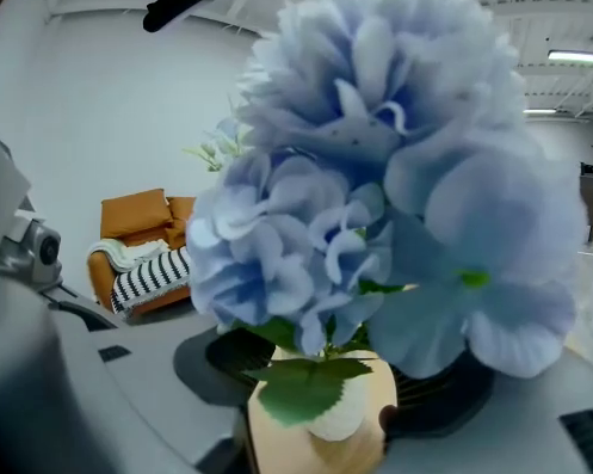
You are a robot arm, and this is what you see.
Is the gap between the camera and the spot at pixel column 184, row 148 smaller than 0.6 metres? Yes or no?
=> No
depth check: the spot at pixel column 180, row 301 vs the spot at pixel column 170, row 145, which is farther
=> spot at pixel column 170, row 145
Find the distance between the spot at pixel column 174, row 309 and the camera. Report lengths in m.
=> 1.07
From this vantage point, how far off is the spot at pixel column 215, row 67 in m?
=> 1.40
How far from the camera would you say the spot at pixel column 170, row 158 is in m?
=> 1.42
